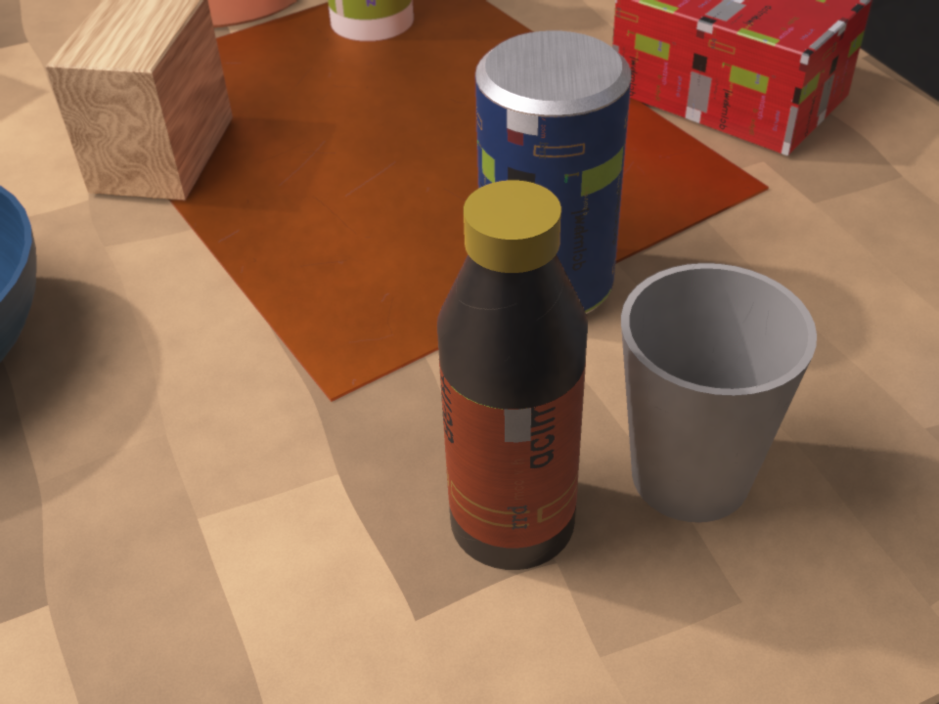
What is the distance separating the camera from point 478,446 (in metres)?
0.376

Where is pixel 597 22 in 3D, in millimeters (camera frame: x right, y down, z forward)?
(87, -225, 737)

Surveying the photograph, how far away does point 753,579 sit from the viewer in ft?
1.370

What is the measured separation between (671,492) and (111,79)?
13.76 inches

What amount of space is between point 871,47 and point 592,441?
1.840 meters

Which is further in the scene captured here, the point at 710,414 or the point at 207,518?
the point at 207,518

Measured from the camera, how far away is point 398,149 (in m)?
0.630

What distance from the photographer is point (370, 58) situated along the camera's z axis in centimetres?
70.6

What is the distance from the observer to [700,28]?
0.602 meters

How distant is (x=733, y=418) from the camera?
14.96 inches

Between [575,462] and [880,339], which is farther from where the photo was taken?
[880,339]

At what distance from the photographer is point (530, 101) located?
438mm

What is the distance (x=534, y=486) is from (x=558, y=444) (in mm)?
20

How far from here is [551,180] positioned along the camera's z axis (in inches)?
18.04

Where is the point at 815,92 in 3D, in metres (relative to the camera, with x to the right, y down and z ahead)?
(0.193, -0.145, 0.603)

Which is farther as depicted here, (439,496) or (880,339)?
(880,339)

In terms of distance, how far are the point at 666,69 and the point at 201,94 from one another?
26.8 centimetres
